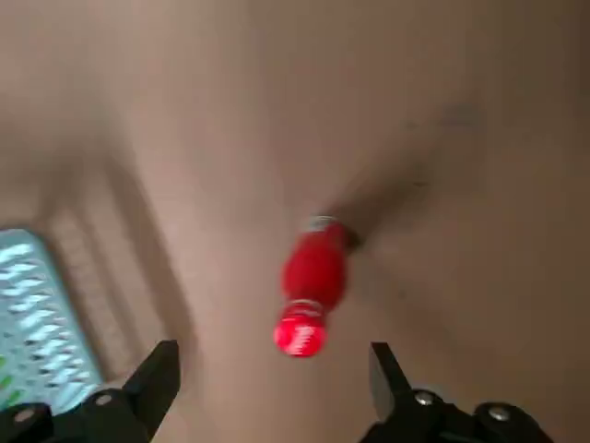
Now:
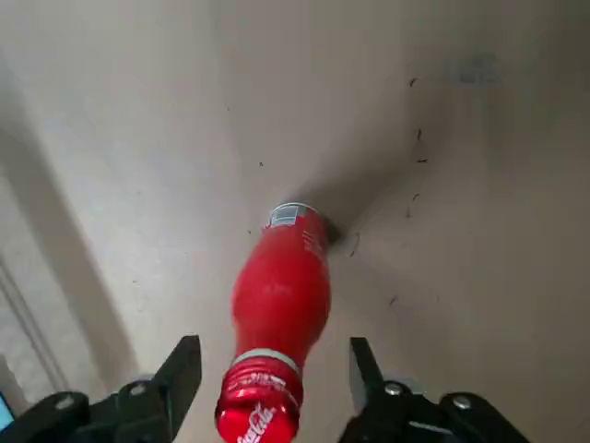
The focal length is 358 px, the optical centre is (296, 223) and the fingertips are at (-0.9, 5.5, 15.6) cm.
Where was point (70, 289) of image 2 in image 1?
[152, 281]
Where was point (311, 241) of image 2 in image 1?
[336, 244]
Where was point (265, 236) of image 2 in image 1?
[303, 239]
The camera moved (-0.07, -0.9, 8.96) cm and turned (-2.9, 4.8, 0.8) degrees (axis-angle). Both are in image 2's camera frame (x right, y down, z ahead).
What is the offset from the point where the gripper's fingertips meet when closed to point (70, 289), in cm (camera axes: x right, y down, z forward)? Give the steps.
In image 1: (152, 281)
Lens distortion: small
With the camera's turn undone = (152, 281) rotated by (2.9, -4.8, -0.8) degrees = (118, 267)
Disparity in x = 118 − 70 = 48 px
Pixels from centre = 118 − 296 = -178 px
Depth = (focal length × move right − pixels from centre × move ahead) / disparity = (358 × (-0.07) − (-178) × 8.96) / 48 = (-25.06 − (-1594.88)) / 48 = 1569.82 / 48 = 32.7 cm
Right of the camera ≈ -20.8 cm
Down from the camera ≈ 6.1 cm
Offset = (right, down, depth) − fingertips = (-20.8, 6.1, 32.7) − (-0.9, 5.5, 15.6) = (-19.9, 0.6, 17.1) cm
Between the fingers? no
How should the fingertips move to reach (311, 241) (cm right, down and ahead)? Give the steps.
In image 1: (336, 244)
Lens distortion: small, but the parallax is too slight for a reliable depth
Depth by eye ≈ 21.5 cm
Right of the camera = (x − centre x) × depth / focal length = (311 − 296) × 21.5 / 358 = 0.9 cm
Down from the camera = (y − centre y) × depth / focal length = (241 − 223) × 21.5 / 358 = 1.1 cm
Offset = (right, down, depth) − fingertips = (0.9, 1.1, 21.5) − (-0.9, 5.5, 15.6) = (1.8, -4.4, 5.9) cm
Between the fingers? no
